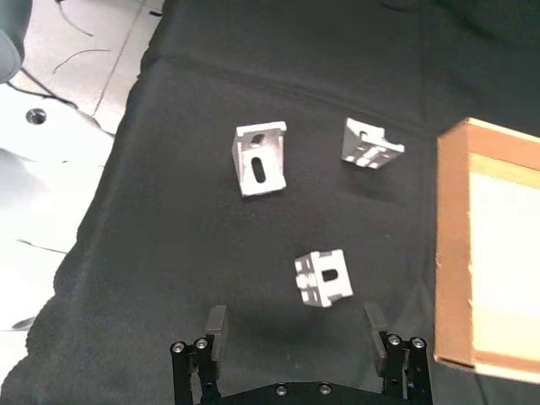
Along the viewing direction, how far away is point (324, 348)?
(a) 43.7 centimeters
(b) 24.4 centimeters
b
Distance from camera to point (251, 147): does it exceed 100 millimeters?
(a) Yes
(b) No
a
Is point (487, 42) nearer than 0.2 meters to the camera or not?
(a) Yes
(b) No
b
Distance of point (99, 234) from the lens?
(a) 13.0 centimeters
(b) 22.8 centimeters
b
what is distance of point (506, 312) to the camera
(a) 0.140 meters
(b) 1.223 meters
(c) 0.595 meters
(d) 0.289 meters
d
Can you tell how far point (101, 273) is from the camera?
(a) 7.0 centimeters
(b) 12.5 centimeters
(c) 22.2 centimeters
c
